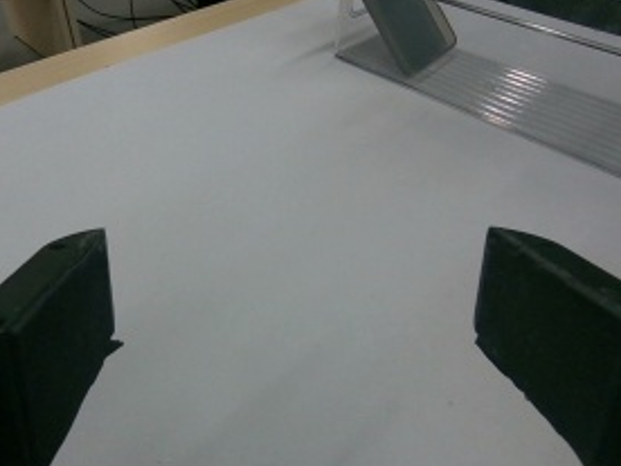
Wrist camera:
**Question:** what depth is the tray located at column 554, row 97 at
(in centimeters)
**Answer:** That's 36.8 centimeters.

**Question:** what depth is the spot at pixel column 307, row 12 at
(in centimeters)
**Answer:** That's 50.6 centimeters.

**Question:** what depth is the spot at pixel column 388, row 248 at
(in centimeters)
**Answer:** That's 27.3 centimeters.

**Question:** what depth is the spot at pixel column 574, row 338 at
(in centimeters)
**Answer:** That's 8.2 centimeters.

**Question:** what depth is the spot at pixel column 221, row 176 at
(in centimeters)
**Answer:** That's 30.3 centimeters.

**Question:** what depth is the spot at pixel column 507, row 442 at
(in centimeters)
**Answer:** That's 20.4 centimeters.

